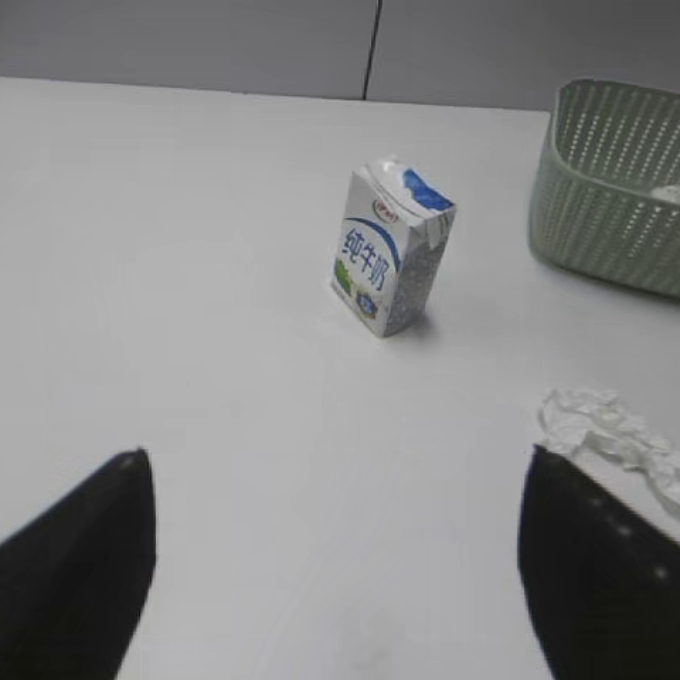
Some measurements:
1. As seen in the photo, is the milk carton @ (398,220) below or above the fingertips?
Above
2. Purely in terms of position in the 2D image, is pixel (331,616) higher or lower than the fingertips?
Lower
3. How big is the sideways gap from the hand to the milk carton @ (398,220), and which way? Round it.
Right 4 cm
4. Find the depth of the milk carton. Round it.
41 cm
